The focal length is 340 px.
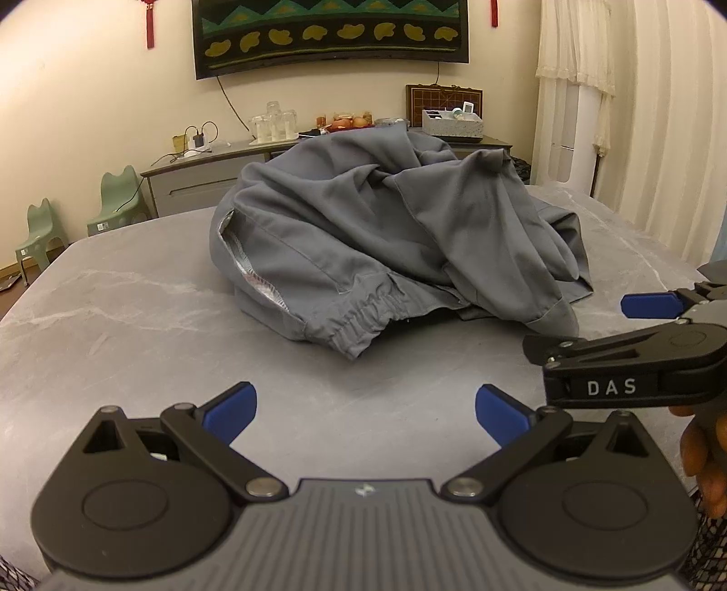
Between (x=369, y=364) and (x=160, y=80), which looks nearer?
(x=369, y=364)

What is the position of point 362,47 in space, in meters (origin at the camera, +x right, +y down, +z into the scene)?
(-0.015, -1.274, 1.293)

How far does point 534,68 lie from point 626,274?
1.795 m

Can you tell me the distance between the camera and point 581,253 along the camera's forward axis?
0.368 m

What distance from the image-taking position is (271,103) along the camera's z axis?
1.466 m

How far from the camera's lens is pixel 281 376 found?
0.275 m

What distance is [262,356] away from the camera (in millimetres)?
294

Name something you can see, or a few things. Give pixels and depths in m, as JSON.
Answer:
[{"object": "elastic waistband", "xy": [363, 318], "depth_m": 0.261}, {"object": "crumpled grey garment", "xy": [390, 245], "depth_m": 0.301}, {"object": "grey marble table", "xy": [113, 328], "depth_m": 0.329}, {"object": "grey sideboard", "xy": [209, 177], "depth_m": 1.418}]

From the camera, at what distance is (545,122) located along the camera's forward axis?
4.866ft

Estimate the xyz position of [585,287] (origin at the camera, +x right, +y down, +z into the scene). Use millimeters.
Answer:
(276, -29, 363)

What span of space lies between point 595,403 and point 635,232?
62.4cm

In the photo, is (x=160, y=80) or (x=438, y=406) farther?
(x=160, y=80)

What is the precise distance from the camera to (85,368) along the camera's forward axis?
0.900ft

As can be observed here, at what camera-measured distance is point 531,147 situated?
1739 millimetres

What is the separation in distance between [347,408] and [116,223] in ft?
6.099

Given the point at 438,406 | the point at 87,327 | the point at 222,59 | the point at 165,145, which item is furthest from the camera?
the point at 165,145

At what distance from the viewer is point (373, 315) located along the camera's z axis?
0.261 m

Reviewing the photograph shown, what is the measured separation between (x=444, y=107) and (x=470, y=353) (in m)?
1.723
